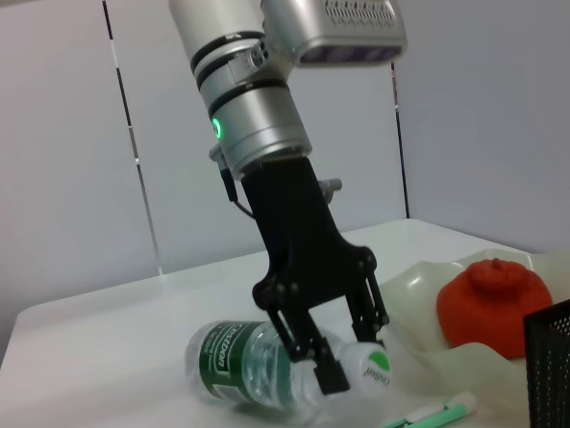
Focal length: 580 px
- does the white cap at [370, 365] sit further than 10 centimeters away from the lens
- Yes.
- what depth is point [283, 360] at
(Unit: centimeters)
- Looks like 37.3 centimeters.
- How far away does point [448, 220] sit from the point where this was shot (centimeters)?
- That's 85.0 centimeters.
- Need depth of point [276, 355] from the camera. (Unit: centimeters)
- Somewhere near 37.8 centimeters.
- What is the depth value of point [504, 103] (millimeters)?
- It's roughly 694 millimeters from the lens.
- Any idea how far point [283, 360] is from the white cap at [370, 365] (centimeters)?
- Approximately 6.9 centimeters.
